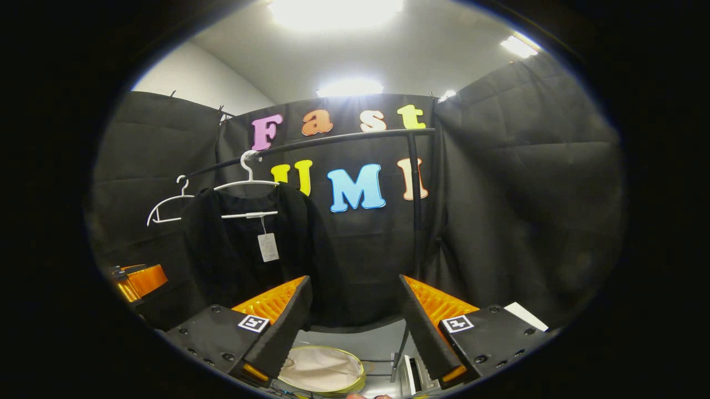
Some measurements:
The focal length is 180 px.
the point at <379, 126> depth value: 112.1 cm
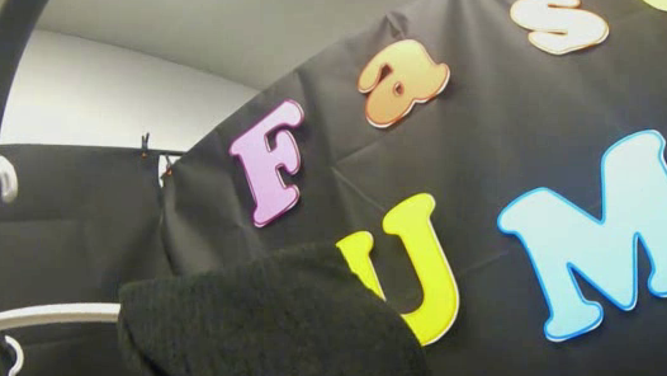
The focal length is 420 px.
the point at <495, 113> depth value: 76.9 cm
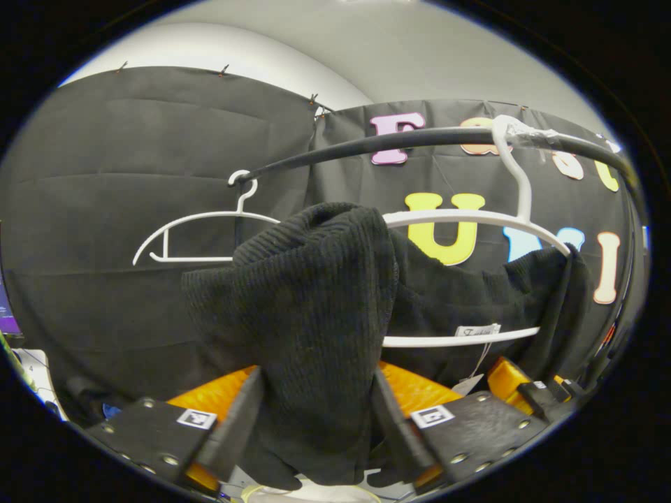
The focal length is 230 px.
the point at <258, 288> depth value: 10.5 cm
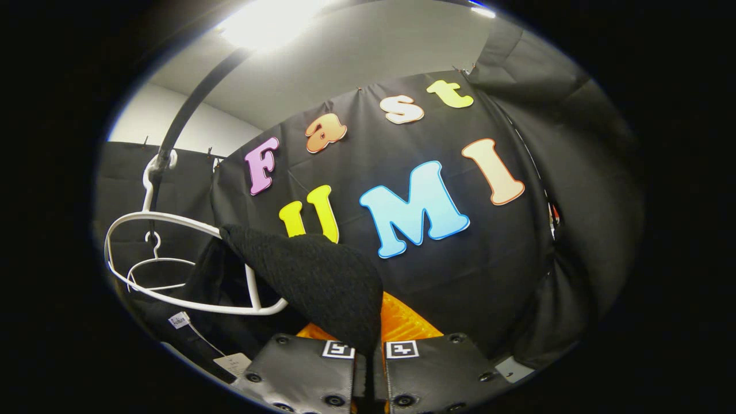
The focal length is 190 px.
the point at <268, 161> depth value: 88.7 cm
